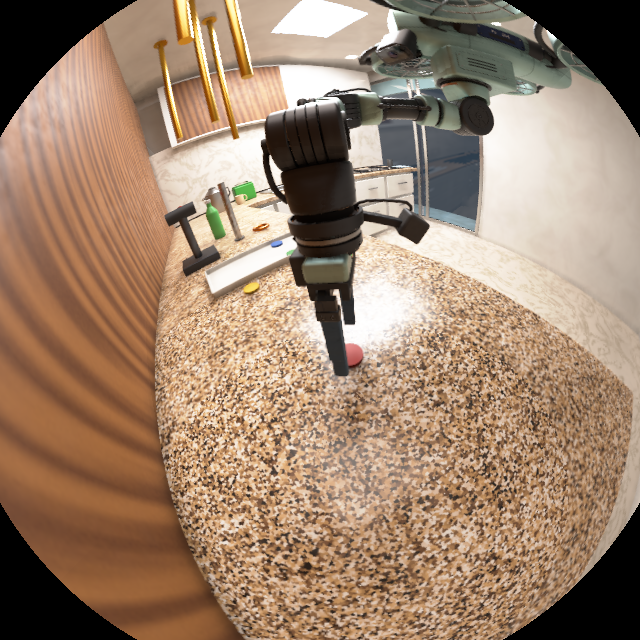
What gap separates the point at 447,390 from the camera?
26.2cm

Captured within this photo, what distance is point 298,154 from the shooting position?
132 millimetres

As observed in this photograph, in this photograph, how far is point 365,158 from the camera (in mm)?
2883

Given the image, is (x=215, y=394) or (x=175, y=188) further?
(x=175, y=188)

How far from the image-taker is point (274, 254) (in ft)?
2.255

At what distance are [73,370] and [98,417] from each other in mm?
66

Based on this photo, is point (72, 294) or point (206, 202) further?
point (206, 202)

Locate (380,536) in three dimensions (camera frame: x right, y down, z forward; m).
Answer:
(0.064, 0.227, 0.148)

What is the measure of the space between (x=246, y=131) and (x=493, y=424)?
3102mm

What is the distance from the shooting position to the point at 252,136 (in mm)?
1941

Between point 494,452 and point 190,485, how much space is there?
0.401 m

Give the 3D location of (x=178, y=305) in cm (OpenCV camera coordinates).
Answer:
(-43.3, -4.4, 58.4)

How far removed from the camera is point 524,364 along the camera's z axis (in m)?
0.248

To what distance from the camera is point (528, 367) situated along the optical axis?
241 mm

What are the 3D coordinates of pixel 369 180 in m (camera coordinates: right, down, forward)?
(0.600, -1.690, 2.280)

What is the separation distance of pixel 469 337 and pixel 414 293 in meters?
0.150

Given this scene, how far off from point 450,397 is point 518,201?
3118 mm

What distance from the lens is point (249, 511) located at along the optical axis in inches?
7.32

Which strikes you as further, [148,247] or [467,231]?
[467,231]

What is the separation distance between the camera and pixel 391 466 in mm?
208

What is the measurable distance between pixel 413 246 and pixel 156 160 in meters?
3.214

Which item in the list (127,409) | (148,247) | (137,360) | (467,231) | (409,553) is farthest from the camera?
(467,231)

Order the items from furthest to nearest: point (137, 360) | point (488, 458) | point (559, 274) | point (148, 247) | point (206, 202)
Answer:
1. point (559, 274)
2. point (206, 202)
3. point (148, 247)
4. point (137, 360)
5. point (488, 458)
